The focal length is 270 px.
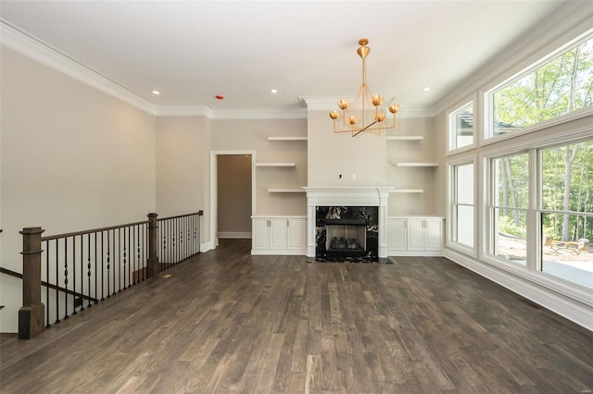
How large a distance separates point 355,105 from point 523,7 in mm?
2858

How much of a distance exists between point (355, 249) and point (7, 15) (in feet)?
18.8

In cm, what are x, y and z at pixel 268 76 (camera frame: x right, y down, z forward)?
(-45, -191, 423)

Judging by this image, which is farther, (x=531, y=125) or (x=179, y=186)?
(x=179, y=186)

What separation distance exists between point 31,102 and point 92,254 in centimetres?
238

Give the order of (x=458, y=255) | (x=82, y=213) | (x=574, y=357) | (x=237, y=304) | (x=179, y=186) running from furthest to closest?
(x=179, y=186)
(x=458, y=255)
(x=82, y=213)
(x=237, y=304)
(x=574, y=357)

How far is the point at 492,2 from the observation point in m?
2.57

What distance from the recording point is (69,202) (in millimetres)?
3863

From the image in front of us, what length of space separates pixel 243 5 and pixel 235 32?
476mm

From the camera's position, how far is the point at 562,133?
2.78 metres

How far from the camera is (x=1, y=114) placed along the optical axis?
119 inches

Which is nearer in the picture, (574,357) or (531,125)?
(574,357)

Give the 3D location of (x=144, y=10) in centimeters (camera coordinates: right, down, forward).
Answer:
(-153, -187, 269)

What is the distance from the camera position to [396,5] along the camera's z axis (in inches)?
102

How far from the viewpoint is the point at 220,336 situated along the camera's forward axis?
2396mm

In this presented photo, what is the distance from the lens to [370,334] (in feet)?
7.95

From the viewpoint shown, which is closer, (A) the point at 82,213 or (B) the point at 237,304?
(B) the point at 237,304

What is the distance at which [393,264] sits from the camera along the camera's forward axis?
4.82 m

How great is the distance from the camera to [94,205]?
4.31 m

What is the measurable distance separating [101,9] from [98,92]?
6.98ft

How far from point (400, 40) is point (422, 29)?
0.27 metres

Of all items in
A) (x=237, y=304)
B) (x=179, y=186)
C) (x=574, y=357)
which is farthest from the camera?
(x=179, y=186)

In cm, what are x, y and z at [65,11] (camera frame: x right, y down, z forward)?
(-235, -189, 272)
